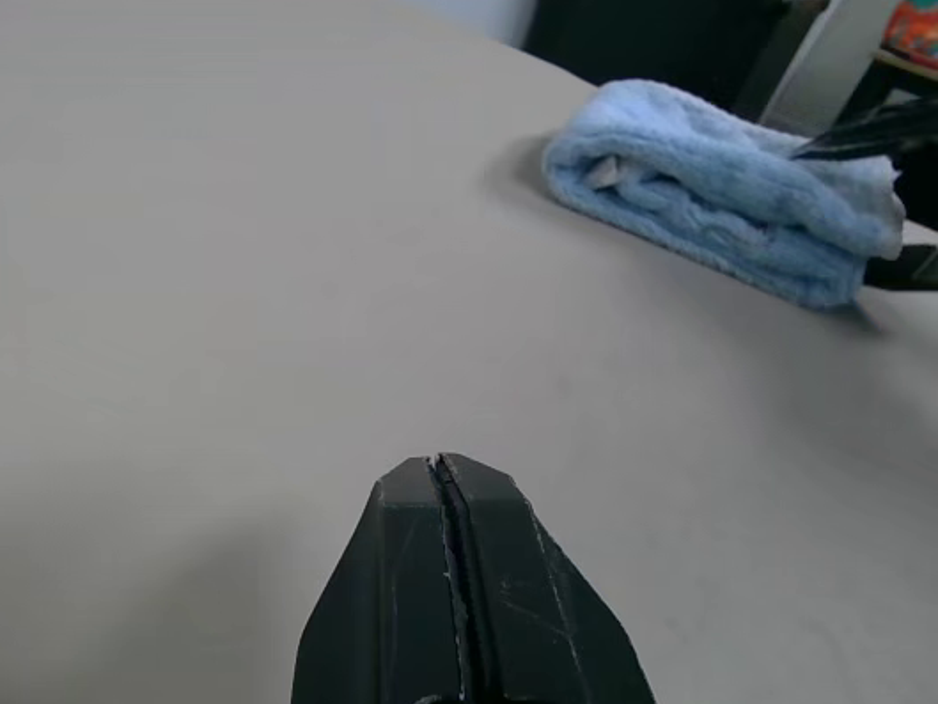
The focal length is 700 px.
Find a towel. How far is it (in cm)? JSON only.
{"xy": [724, 178], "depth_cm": 32.9}
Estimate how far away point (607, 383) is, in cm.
24.6
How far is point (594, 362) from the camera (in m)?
0.254
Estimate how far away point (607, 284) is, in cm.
31.5
